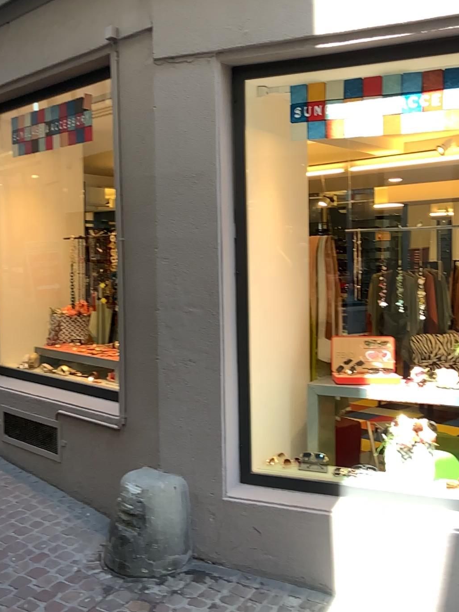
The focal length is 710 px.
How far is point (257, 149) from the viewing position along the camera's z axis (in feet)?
12.7

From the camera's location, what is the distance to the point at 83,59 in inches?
169

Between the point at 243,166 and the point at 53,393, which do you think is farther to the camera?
the point at 53,393

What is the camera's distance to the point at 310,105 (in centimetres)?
354

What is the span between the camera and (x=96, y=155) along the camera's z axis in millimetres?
4921

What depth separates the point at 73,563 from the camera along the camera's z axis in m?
3.73

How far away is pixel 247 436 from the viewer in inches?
153

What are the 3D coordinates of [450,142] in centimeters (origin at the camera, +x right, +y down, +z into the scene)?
(105, -77, 330)

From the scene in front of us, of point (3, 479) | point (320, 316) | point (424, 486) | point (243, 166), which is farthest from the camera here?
point (3, 479)

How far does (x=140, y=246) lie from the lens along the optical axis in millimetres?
3863

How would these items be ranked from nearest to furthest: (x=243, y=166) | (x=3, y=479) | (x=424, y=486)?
(x=424, y=486) → (x=243, y=166) → (x=3, y=479)

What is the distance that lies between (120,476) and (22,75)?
2704 mm

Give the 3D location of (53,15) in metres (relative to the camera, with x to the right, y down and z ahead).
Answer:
(-1.12, -1.84, 4.47)

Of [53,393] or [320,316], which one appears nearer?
[320,316]

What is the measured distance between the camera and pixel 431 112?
3292 millimetres

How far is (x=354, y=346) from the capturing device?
14.2ft

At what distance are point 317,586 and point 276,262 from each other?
5.69ft

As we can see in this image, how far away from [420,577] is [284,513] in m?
0.71

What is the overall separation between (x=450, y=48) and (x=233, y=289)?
159 cm

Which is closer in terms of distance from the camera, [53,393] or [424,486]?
[424,486]

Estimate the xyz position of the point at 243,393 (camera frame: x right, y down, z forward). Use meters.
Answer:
(0.08, 0.46, 3.84)

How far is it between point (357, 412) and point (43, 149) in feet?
9.16

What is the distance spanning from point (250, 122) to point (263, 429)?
1702 mm
